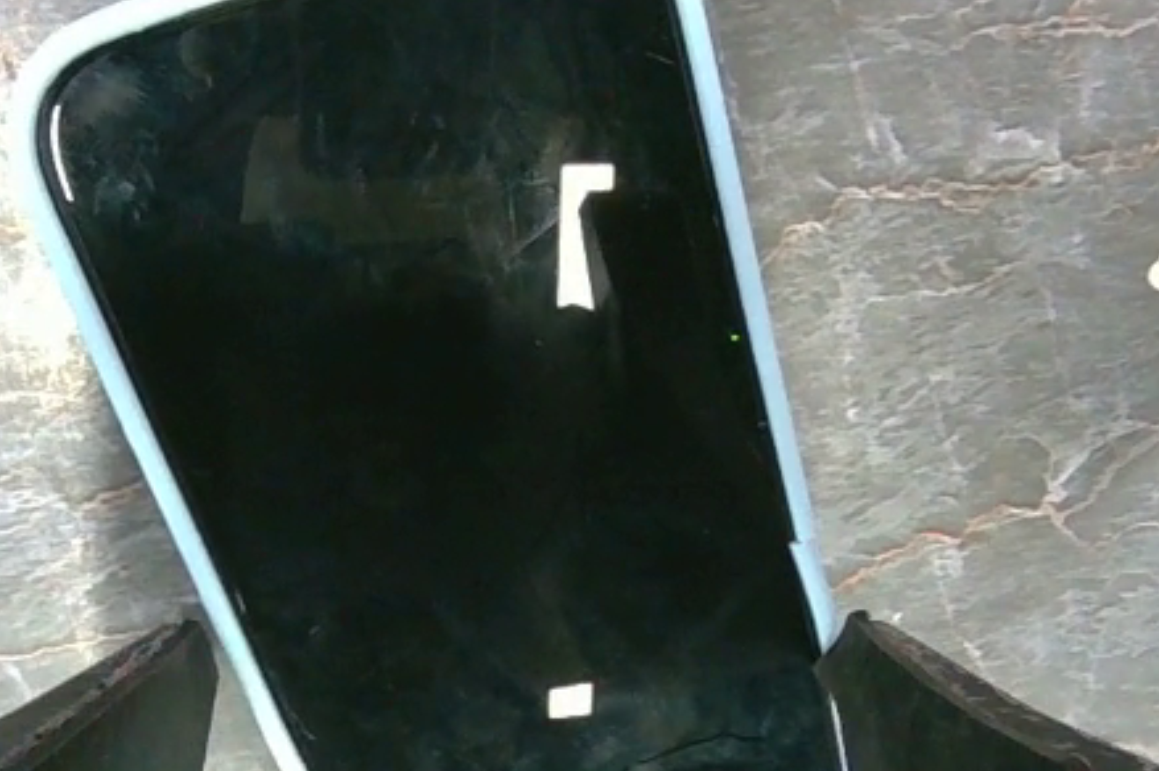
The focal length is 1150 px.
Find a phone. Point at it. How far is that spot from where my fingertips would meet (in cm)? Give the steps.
Where the fingertips would meet: at (524, 655), depth ≈ 14.9 cm
Phone: at (376, 159), depth ≈ 13.0 cm
Forward = object depth - fingertip depth = 13.0 - 14.9 = -1.9 cm
Right of the fingertips ≈ -1.7 cm
Down from the fingertips ≈ -5.9 cm
Total distance = √(forward² + right² + down²) = √((-1.9)² + (-1.7)² + (-5.9)²) = 6.4 cm
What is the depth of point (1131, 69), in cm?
14.3
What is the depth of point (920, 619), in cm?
16.9
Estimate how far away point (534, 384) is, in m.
0.14
